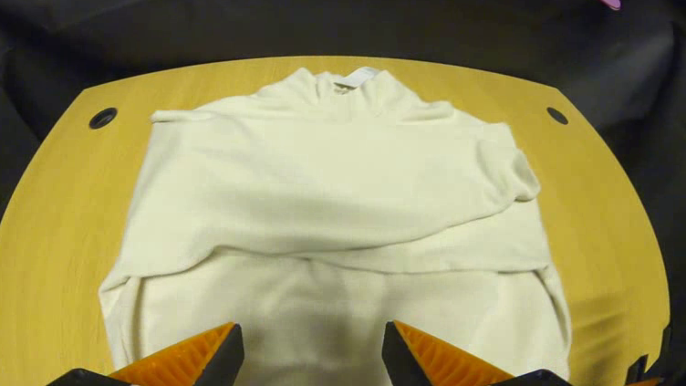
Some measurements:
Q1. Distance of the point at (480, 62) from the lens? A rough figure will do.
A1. 46 cm from the camera.

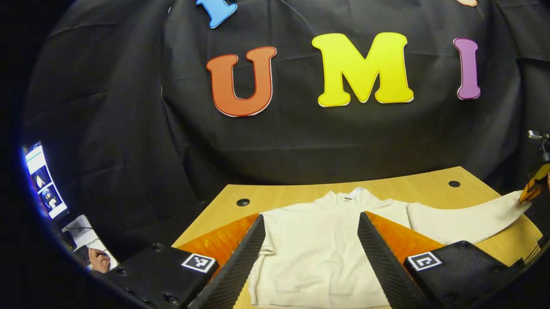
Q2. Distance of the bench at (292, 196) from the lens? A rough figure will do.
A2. 72 cm from the camera.

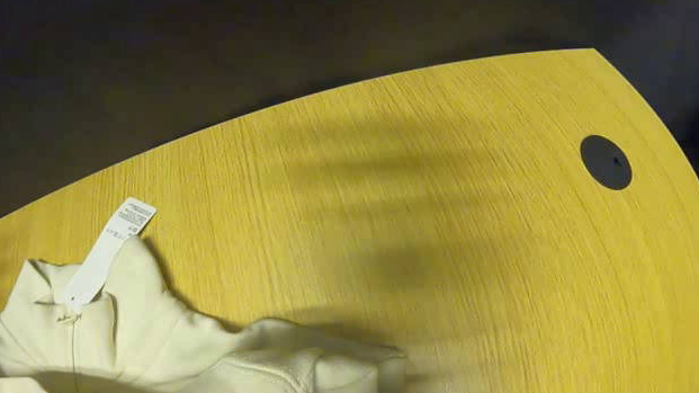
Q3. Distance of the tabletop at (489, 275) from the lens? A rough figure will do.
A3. 22 cm from the camera.

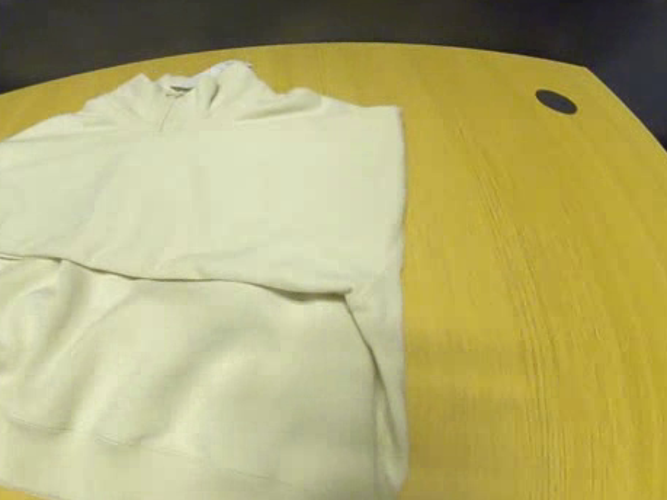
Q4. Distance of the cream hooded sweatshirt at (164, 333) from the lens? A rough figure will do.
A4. 28 cm from the camera.

